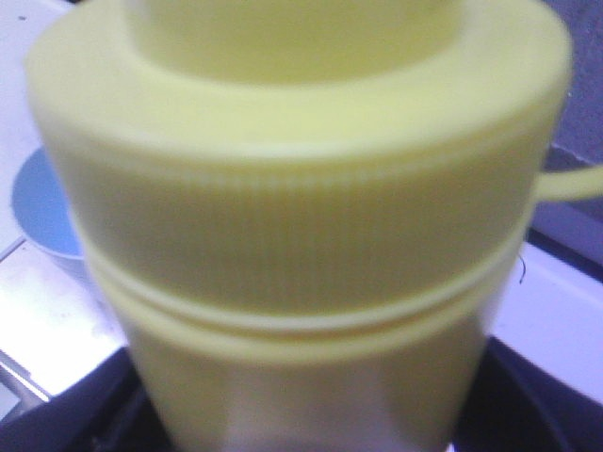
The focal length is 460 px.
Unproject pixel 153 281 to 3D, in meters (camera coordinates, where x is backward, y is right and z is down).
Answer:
(-0.076, -0.024, 0.011)

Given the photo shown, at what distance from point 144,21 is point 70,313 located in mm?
209

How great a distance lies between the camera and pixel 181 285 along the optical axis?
74 mm

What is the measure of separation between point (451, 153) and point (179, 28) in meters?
0.067

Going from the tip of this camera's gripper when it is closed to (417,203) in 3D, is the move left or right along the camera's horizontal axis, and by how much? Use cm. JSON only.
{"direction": "right", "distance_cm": 2.0}

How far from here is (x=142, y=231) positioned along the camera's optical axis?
0.074 m

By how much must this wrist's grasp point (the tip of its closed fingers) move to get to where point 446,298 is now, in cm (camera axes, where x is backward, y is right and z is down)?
(-7.6, 5.8, 0.3)

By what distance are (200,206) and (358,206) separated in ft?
0.083

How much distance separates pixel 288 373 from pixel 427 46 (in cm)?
9.1

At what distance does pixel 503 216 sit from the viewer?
7.86 inches

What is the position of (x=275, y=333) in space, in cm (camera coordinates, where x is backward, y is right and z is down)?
(-7.4, -0.4, 1.9)

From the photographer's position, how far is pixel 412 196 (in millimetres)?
89

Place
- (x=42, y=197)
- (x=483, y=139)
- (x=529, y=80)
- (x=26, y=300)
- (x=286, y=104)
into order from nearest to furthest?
(x=286, y=104), (x=483, y=139), (x=529, y=80), (x=42, y=197), (x=26, y=300)

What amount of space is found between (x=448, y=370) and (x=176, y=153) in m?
0.057

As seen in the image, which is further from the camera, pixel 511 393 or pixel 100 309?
pixel 100 309

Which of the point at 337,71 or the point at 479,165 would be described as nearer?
the point at 337,71

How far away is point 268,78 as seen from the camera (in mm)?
91

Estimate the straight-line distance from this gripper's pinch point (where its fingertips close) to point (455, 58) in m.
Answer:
0.085

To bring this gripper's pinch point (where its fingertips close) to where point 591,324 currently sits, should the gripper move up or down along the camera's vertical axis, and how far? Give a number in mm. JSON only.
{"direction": "down", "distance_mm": 50}

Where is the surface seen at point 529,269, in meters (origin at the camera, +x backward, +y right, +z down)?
(-0.371, 0.183, 0.043)

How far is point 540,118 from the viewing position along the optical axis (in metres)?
0.219

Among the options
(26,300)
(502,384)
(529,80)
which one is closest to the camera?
(502,384)

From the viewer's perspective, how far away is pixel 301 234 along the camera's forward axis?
0.074 m

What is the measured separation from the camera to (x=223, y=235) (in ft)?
0.232

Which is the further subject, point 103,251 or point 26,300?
point 26,300

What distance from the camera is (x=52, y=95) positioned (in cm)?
10.6
